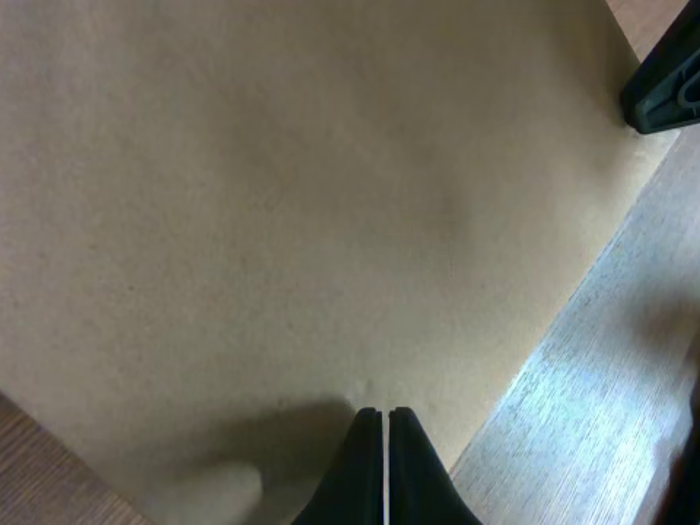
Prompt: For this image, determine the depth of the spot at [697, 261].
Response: The camera is 327 mm from the spot at [697, 261].

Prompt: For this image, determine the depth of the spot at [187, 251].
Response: The camera is 92 mm from the spot at [187, 251].

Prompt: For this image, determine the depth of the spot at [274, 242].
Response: The camera is 100 mm from the spot at [274, 242].

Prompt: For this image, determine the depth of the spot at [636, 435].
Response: The camera is 282 mm from the spot at [636, 435].

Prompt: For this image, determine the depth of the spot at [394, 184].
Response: The camera is 114 mm from the spot at [394, 184].

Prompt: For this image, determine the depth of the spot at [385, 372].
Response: The camera is 106 mm from the spot at [385, 372].

